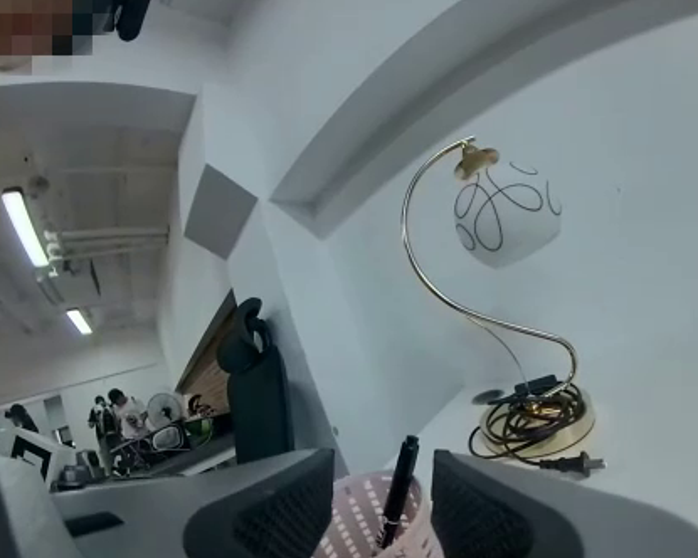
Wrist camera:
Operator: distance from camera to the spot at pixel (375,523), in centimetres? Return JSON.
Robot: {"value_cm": 12.3}
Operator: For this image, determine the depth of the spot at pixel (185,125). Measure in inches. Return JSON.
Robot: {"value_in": 42.7}
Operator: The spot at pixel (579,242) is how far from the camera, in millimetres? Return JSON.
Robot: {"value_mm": 372}
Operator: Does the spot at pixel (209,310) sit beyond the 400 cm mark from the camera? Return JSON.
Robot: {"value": false}
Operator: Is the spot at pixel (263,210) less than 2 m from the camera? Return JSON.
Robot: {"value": true}
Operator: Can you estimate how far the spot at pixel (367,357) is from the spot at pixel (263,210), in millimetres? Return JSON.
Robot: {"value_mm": 572}
